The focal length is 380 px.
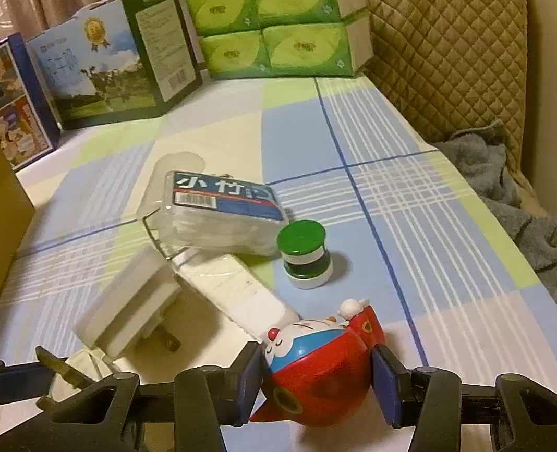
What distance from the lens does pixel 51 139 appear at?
59.4 cm

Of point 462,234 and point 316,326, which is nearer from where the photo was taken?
point 316,326

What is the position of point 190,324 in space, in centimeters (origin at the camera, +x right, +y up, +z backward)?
(-5.7, -6.2, -24.1)

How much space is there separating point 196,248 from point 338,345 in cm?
17.0

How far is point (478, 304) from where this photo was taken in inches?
8.11

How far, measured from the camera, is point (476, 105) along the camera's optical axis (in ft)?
2.302

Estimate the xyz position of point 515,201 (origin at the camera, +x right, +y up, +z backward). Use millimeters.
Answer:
(443, 54, -639)

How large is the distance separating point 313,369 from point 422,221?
18.5 centimetres

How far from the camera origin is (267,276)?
0.872 feet

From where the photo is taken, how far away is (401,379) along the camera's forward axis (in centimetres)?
9.7

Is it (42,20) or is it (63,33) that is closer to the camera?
(63,33)

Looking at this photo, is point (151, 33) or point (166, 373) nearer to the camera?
point (166, 373)

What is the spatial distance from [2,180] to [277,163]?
329 mm

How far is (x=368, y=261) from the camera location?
0.833ft

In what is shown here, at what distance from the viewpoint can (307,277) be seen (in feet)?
0.794

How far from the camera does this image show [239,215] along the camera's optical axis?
0.254 m

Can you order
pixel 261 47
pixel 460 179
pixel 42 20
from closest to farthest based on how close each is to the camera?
pixel 460 179
pixel 261 47
pixel 42 20

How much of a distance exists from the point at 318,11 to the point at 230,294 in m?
0.407

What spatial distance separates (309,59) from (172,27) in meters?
0.225

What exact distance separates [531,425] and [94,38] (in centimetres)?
64.2

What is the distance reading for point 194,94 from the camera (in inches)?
24.07

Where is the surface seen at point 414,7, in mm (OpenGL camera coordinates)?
(235, 404, -600)

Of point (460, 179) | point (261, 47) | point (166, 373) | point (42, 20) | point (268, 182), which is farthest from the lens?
point (42, 20)
